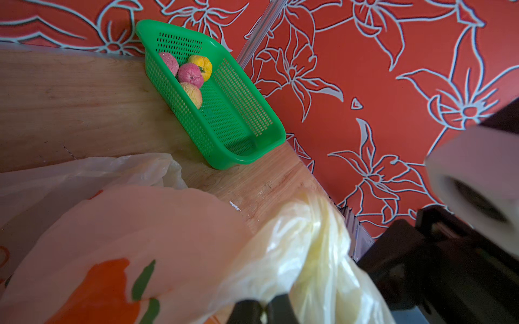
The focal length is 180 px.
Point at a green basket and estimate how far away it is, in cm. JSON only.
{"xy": [235, 128], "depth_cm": 54.4}
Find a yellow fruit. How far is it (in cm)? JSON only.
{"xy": [199, 60], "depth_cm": 51.1}
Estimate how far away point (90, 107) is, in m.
0.32
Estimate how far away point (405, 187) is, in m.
0.63
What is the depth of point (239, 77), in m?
0.56
